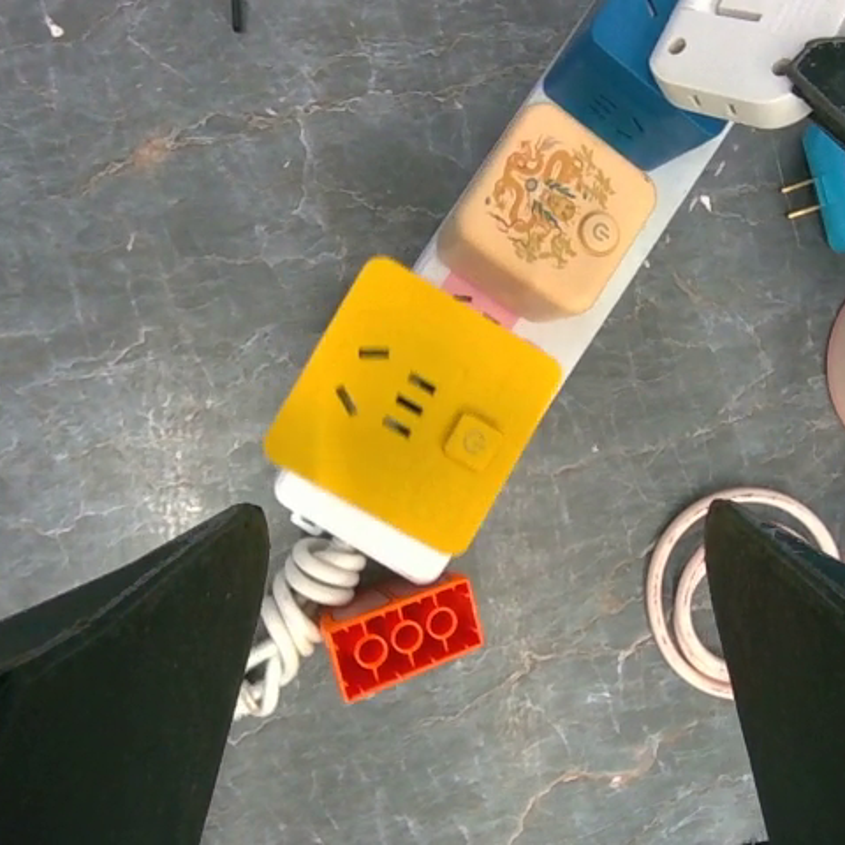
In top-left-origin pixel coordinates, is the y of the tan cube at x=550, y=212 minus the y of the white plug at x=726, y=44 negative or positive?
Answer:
positive
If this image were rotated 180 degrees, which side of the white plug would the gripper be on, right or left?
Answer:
right
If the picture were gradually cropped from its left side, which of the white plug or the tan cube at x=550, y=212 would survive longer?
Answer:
the white plug
